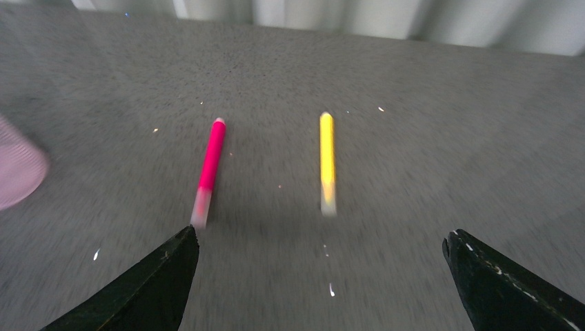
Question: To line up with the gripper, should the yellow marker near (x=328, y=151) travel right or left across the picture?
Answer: left

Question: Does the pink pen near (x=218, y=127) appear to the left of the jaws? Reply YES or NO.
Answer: YES

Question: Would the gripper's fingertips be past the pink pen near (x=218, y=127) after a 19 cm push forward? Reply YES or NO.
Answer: NO

